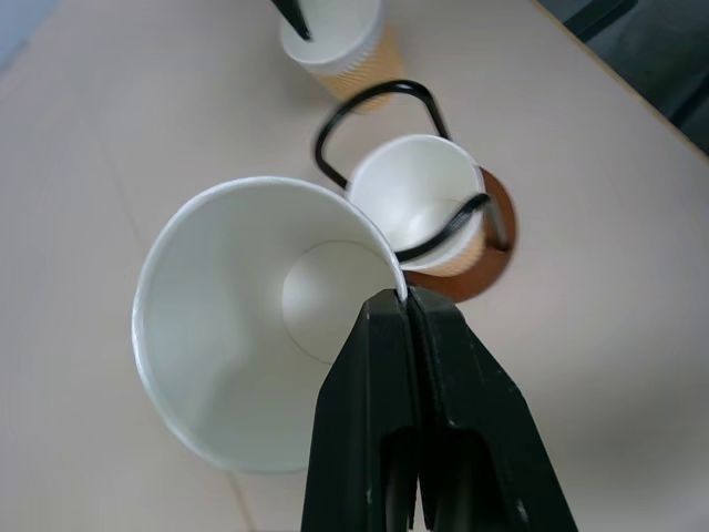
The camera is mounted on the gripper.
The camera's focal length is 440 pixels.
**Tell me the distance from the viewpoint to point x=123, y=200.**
It's 43.9 cm away.

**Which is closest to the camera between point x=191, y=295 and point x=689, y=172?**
Point x=191, y=295 is closest.

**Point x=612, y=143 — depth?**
Estimated at 28.7 cm.

